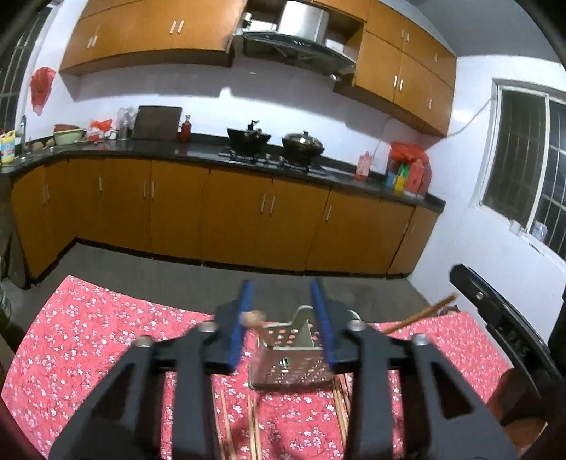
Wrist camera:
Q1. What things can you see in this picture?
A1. I can see brown cabinets, a dark counter, a stove with two dark pots, a range hood, a window, a patterned cloth, a metal holder, some thin sticks and the gripper.

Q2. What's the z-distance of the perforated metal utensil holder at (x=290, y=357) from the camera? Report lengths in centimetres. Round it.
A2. 22 centimeters.

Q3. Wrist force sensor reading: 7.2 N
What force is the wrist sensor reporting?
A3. 7.2 N

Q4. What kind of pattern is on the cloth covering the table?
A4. A small red and white floral-like print

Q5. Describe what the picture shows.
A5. A gripper is held over a table with a red and white patterned cloth and a metal holder on it, in a kitchen with brown cabinets and a dark counter.

